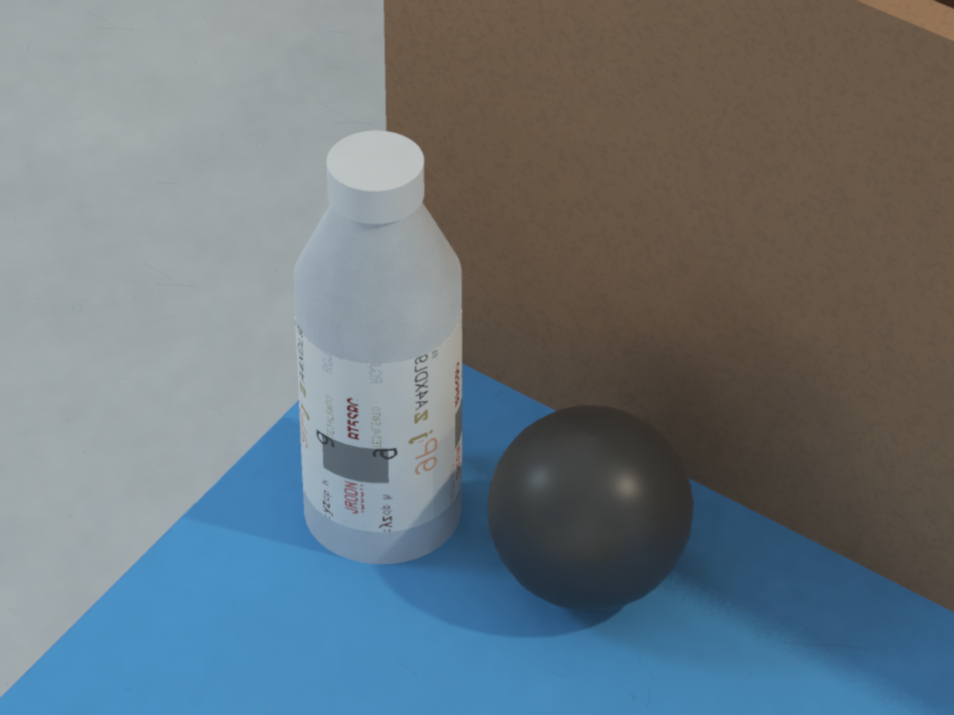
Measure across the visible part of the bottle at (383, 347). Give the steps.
Actual span: about 5.3 cm
Opposite edges: (296, 347), (461, 347)
Apparent span = 461 - 296 = 165 px
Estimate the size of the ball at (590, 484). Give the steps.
Actual span: about 6.6 cm
Opposite edges: (590, 405), (590, 611)
Apparent span = 611 - 405 = 206 px
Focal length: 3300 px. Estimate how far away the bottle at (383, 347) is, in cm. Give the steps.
Distance from the camera = focal length * actual span / apparent span = 3300 * 5.3 / 165 = 106.0 cm
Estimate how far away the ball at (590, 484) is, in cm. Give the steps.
Distance from the camera = focal length * actual span / apparent span = 3300 * 6.6 / 206 = 105.7 cm
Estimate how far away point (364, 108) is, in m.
2.55
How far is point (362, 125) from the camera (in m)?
2.54
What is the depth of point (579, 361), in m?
1.13
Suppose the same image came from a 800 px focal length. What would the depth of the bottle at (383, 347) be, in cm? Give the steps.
Distance from the camera = focal length * actual span / apparent span = 800 * 5.3 / 165 = 25.7 cm
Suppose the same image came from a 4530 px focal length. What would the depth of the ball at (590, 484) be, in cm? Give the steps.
Distance from the camera = focal length * actual span / apparent span = 4530 * 6.6 / 206 = 145.1 cm
